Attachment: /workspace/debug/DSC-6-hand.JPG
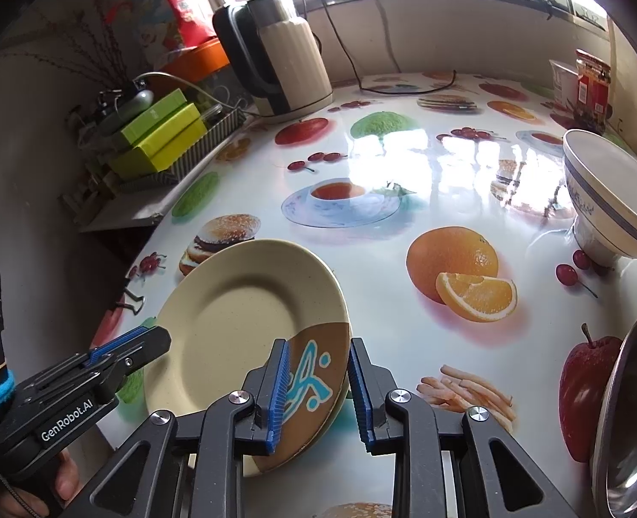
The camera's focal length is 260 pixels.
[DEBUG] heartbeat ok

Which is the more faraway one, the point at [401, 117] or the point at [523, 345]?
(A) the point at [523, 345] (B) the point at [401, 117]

(B) the point at [401, 117]

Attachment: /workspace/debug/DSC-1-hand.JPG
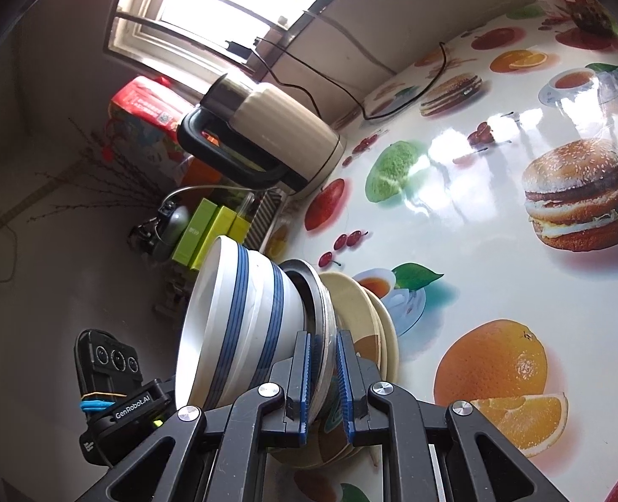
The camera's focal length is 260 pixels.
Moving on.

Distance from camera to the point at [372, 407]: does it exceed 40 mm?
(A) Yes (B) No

(A) Yes

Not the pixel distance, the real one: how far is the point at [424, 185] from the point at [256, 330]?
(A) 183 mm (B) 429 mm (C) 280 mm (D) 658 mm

(A) 183 mm

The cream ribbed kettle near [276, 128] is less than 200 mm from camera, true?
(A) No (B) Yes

(A) No

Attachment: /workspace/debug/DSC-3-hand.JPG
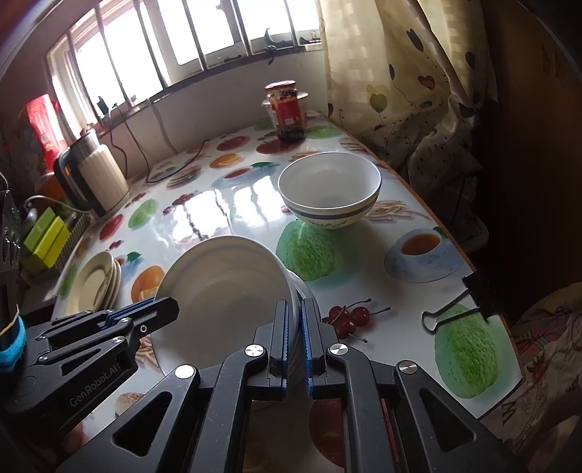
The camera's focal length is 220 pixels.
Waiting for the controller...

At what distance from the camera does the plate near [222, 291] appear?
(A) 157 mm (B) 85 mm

(A) 157 mm

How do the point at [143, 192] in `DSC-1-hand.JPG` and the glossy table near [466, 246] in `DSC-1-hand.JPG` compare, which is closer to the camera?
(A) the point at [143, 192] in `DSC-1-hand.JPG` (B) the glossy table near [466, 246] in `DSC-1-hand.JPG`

(B) the glossy table near [466, 246] in `DSC-1-hand.JPG`

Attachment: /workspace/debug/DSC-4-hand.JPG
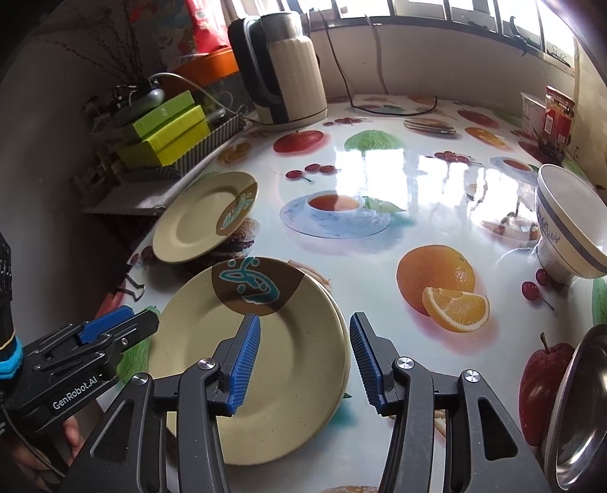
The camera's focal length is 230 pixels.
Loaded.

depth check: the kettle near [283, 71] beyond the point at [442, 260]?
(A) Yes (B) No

(A) Yes

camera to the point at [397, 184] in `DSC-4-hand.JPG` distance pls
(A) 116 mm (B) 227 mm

(B) 227 mm

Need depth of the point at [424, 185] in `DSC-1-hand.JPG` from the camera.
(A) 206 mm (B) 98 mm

(A) 206 mm

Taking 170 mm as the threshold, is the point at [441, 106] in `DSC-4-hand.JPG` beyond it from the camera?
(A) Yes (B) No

(A) Yes

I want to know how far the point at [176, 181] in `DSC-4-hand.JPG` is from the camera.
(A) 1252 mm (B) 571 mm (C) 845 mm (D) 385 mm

(D) 385 mm

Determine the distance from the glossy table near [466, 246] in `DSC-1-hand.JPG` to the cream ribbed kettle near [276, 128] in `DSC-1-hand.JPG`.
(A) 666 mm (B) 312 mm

(B) 312 mm

